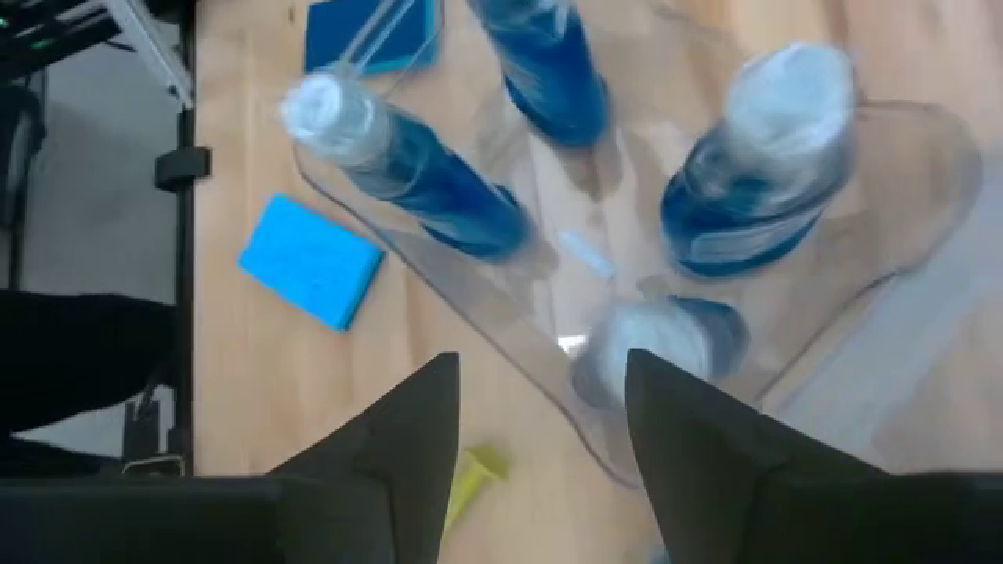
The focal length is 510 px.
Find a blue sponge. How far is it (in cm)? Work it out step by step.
Position in the image: (304, 256)
Endpoints: (289, 300), (331, 223)
Apparent size = √((331 - 289)² + (300 - 223)²) = 88 px
Actual size ≈ 6.3 cm
Depth = focal length · actual size / apparent size = 510 · 6.3 / 88 = 36.5 cm
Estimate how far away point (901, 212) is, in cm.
26.1
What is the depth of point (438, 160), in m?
0.221
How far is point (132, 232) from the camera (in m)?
1.699
